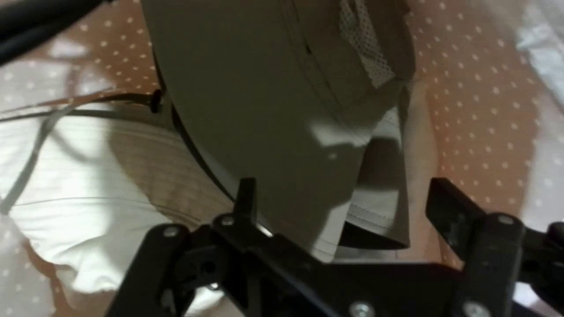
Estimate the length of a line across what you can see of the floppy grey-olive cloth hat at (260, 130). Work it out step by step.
Actual span ≈ 15.8 cm
Endpoints: (179, 130), (400, 130)
Span in the image = 400 - 179 = 221 px
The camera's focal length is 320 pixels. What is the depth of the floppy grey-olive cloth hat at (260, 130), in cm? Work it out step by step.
Depth = focal length × actual span / span in the image = 320 × 15.8 / 221 = 22.9 cm
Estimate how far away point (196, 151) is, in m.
0.199
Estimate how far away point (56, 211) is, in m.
0.222
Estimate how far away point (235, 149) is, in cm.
19.9
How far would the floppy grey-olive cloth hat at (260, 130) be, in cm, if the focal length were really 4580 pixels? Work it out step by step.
Depth = focal length × actual span / span in the image = 4580 × 15.8 / 221 = 327.4 cm
